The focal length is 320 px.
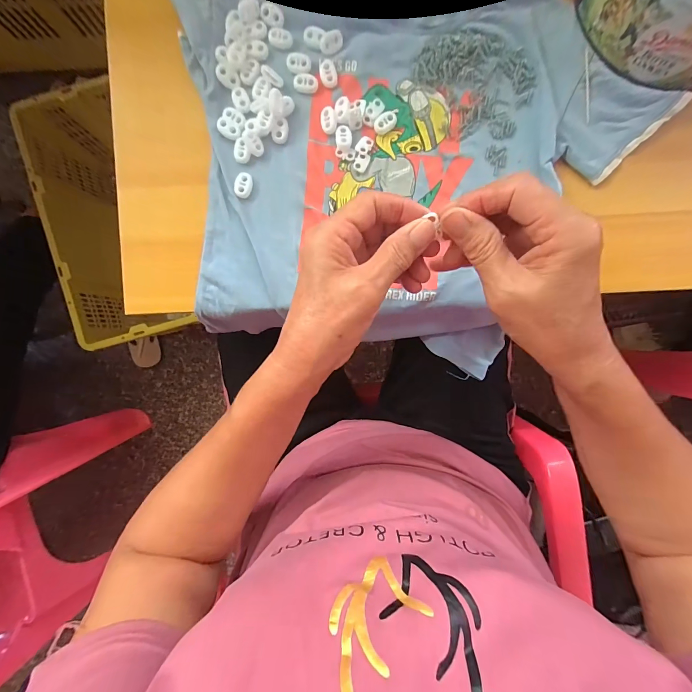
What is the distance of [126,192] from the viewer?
298 mm

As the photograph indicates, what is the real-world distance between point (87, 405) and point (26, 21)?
2.767 feet

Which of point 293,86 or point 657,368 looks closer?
point 293,86

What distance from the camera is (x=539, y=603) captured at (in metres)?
0.177

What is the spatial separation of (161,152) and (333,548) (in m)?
0.376

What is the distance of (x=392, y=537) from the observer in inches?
8.82

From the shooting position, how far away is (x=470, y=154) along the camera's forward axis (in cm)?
30.0

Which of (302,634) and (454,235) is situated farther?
(454,235)

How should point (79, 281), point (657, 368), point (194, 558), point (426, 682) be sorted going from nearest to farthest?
point (426, 682), point (194, 558), point (79, 281), point (657, 368)

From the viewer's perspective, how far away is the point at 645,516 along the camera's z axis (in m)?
0.240

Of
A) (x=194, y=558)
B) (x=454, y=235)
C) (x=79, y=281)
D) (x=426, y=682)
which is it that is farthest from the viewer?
(x=79, y=281)

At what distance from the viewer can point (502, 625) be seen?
0.167 m

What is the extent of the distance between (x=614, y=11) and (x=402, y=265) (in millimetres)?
305

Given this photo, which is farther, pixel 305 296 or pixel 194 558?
pixel 194 558

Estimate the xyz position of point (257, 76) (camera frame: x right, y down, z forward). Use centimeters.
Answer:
(-8.2, -24.8, 29.3)

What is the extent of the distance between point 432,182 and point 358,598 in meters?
0.328

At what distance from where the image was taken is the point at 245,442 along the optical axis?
22.5cm

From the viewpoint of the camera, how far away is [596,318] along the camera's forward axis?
0.183 meters

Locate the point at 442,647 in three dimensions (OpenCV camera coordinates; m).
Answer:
(0.048, 0.149, 0.157)

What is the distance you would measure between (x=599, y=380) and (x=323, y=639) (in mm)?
212

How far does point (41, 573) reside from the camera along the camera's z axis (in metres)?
0.579

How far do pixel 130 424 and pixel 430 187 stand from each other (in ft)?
2.832

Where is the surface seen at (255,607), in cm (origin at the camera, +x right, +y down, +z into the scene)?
(-4.9, 14.1, 17.2)
